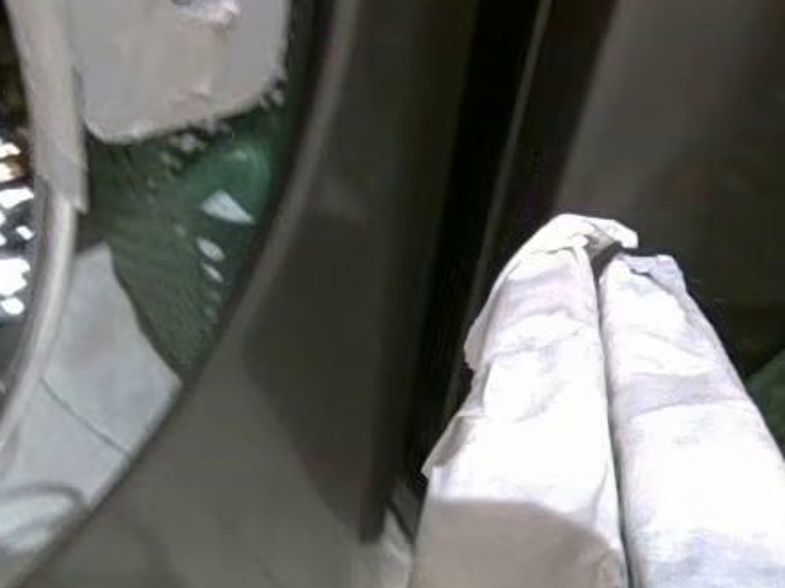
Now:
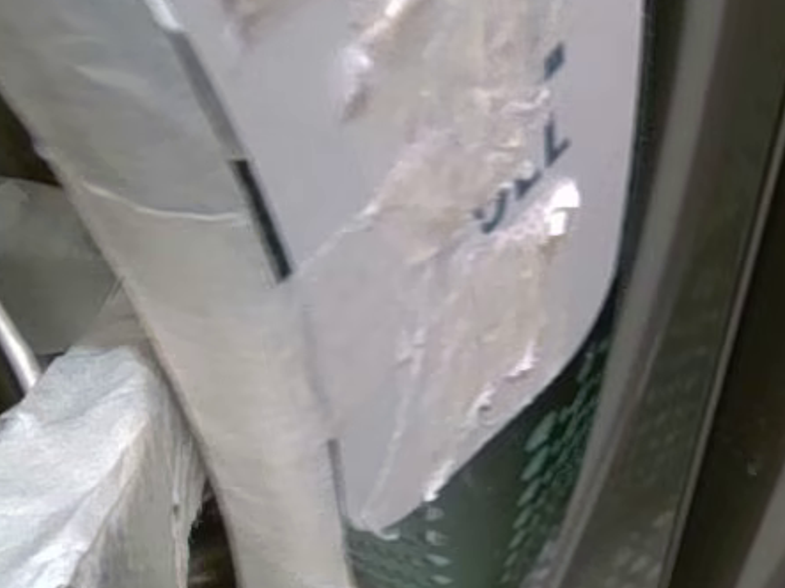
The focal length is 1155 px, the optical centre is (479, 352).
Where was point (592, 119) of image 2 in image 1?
out of view
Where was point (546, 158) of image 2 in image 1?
out of view
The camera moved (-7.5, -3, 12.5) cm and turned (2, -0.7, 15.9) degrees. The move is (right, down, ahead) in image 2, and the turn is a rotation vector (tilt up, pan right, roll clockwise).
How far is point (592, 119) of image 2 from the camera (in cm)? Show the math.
Match in image 1: out of view, so can't triangulate
Estimated depth ≈ 11.5 cm
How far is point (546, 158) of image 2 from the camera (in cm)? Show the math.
Match in image 1: out of view, so can't triangulate
Estimated depth ≈ 11.1 cm
